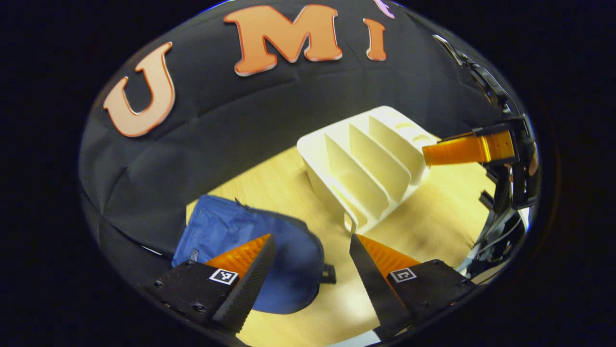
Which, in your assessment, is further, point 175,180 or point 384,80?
point 384,80

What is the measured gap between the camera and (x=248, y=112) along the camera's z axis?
0.427 meters

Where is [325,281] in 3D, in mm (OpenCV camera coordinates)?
(42, 275, 275)

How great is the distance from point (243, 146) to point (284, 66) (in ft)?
1.144

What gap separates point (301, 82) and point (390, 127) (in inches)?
13.37

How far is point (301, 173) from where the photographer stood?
1.775 ft

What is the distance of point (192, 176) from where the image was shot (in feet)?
1.538

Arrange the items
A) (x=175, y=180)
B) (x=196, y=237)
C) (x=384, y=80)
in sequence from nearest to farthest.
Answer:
1. (x=196, y=237)
2. (x=175, y=180)
3. (x=384, y=80)

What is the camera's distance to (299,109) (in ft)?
1.735

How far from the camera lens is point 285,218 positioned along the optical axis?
1.166 feet

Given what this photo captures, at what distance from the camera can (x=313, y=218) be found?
41.5 centimetres

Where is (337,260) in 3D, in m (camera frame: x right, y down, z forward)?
(0.073, 0.233, 0.315)

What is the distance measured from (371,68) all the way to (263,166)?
2.317 feet

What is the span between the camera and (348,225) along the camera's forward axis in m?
0.364

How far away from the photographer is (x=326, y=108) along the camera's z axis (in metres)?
0.588

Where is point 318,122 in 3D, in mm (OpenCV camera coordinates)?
(49, -263, 626)

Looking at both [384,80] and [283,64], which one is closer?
[283,64]

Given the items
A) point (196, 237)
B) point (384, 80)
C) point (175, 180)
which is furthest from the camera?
point (384, 80)

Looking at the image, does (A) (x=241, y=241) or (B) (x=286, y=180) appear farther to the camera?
(B) (x=286, y=180)

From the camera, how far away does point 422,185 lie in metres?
0.403

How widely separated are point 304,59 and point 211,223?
620mm

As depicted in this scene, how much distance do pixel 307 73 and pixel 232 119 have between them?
30.7cm

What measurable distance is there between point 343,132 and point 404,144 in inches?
7.24
